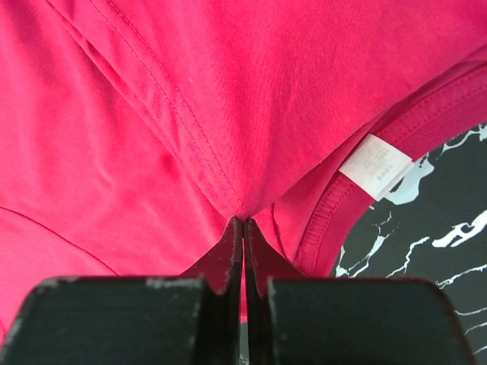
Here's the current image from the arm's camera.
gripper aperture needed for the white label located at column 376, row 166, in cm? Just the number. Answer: 2.7
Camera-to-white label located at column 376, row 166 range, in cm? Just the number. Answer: 15.6
